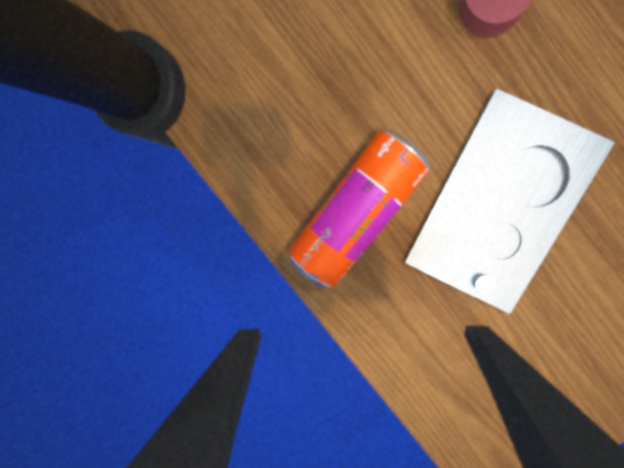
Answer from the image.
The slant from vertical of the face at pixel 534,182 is 90°.
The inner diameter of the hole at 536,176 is 52 millimetres.
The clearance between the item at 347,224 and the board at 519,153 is 22 millimetres.
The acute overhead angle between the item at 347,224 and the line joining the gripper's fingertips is 51°.
